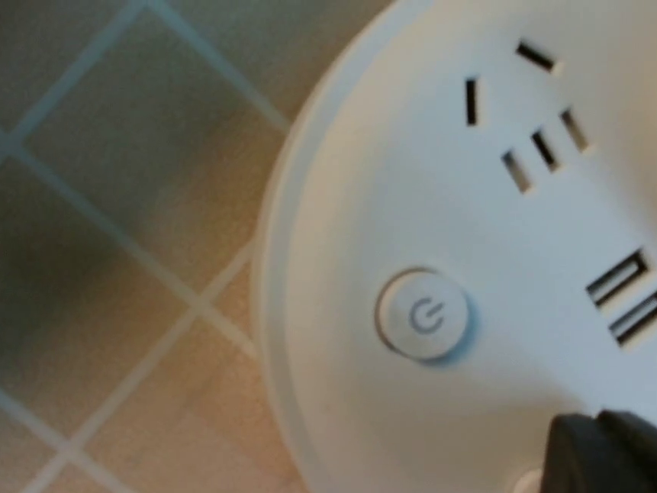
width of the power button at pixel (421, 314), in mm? 16 millimeters
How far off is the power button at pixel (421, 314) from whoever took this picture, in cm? It's about 11.4 centimeters away.
